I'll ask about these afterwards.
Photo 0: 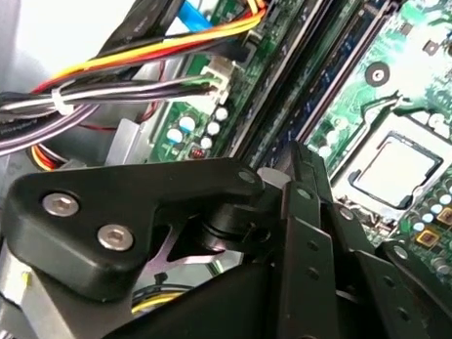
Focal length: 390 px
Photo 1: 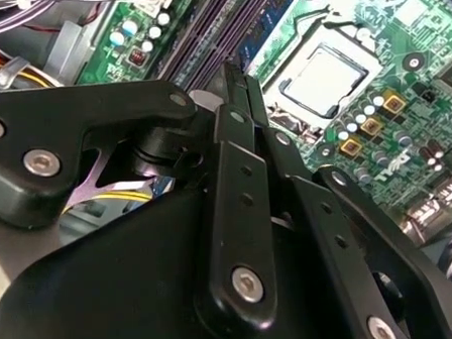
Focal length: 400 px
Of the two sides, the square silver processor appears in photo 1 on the right.
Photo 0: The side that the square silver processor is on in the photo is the right.
